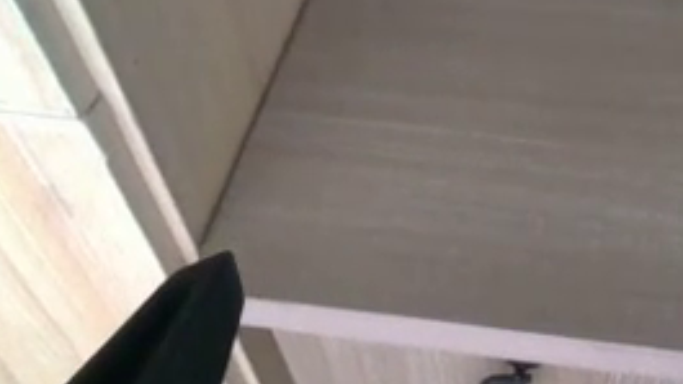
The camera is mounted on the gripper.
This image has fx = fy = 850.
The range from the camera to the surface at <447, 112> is 51 cm.
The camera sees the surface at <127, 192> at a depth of 41 cm.
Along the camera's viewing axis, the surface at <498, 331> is 41 cm out.
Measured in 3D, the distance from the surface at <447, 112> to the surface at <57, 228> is 22 cm.
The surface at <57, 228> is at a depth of 44 cm.
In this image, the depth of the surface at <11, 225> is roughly 45 cm.
